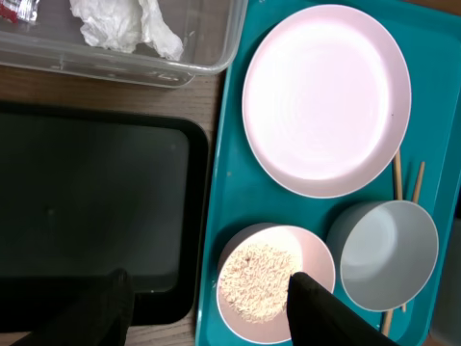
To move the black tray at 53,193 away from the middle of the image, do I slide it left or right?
left
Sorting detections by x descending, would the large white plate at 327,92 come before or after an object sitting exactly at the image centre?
before
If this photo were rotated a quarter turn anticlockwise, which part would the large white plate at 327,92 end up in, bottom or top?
top
